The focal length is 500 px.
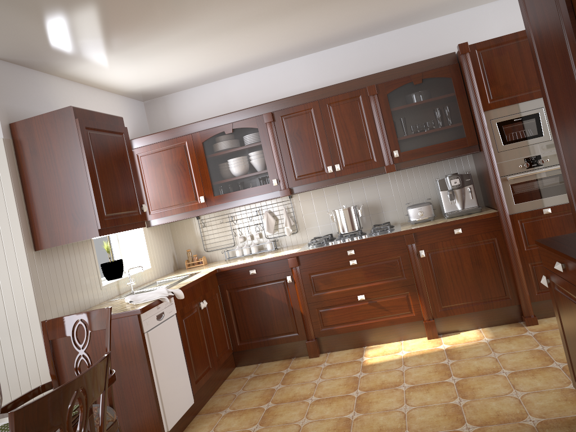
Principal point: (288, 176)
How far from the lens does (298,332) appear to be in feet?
12.7

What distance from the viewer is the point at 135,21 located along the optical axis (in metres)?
2.92

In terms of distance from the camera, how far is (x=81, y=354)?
215 cm

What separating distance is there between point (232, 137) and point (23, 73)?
5.16ft

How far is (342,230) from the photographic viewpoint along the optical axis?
13.1 feet

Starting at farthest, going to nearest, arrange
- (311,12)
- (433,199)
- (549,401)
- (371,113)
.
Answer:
(433,199) → (371,113) → (311,12) → (549,401)

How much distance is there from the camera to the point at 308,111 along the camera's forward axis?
3979 mm

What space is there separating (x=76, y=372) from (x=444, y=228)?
102 inches

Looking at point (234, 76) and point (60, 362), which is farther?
point (234, 76)

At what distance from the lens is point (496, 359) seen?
3016 millimetres

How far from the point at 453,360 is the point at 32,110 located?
3132 millimetres

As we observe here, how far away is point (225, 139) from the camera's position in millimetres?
4120

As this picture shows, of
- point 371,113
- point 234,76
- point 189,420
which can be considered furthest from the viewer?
point 234,76

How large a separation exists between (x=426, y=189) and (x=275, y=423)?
2.27m

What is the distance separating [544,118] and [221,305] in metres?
2.78

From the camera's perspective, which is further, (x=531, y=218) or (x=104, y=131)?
(x=531, y=218)

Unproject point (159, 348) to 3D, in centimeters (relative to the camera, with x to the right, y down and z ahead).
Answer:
(-75, 101, 291)

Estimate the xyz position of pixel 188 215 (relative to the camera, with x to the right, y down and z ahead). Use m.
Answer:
(-0.84, 0.33, 4.20)

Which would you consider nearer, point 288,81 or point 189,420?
point 189,420

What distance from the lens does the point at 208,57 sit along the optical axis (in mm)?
3877

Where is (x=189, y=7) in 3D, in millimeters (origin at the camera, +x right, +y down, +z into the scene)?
(-572, -986, 2897)

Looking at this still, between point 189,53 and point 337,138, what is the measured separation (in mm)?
1299

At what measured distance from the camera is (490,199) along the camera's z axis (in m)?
3.81
